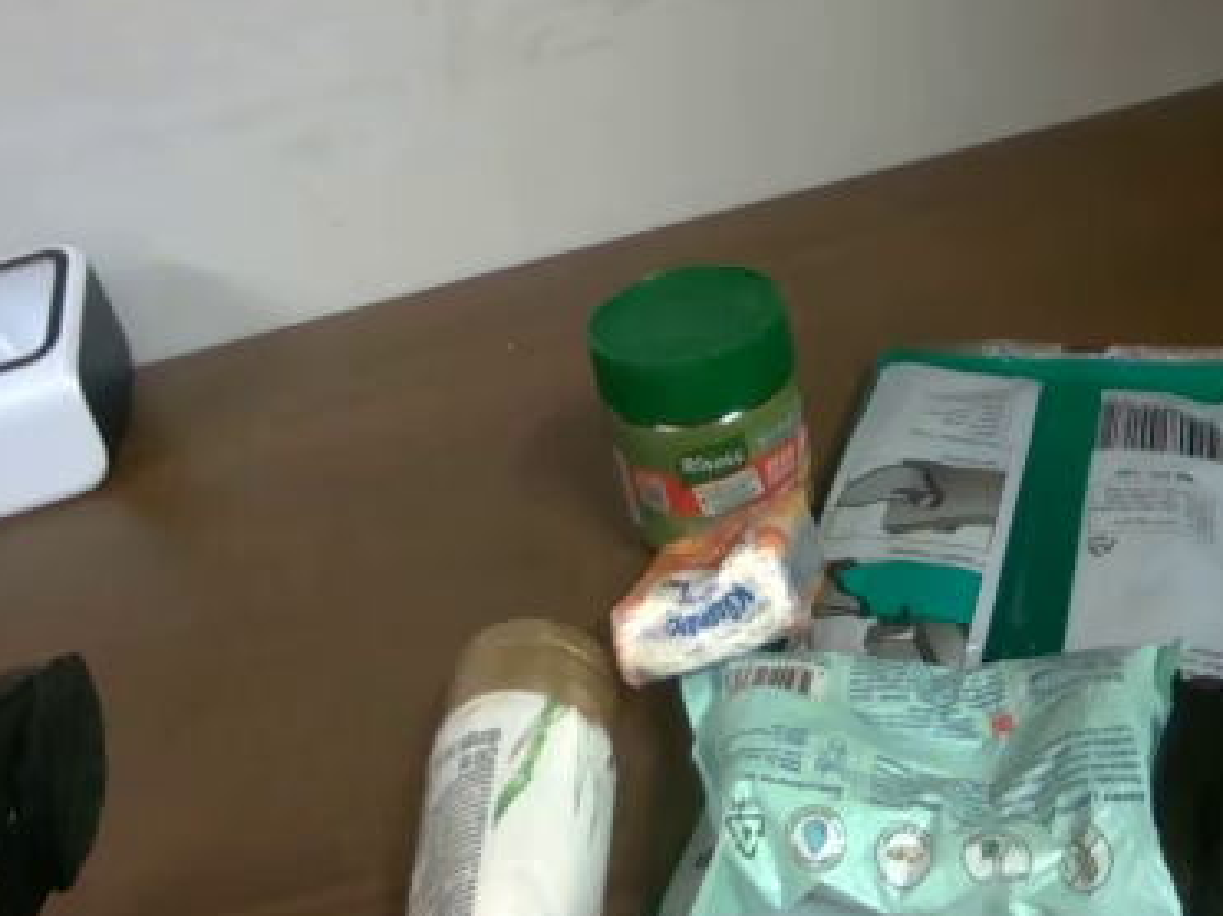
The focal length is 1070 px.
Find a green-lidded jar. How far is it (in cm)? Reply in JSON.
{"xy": [690, 334], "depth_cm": 34.0}
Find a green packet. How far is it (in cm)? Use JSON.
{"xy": [931, 792], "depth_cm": 23.0}
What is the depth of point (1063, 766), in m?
0.22
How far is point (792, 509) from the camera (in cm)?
32.6
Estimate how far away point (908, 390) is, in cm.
40.7
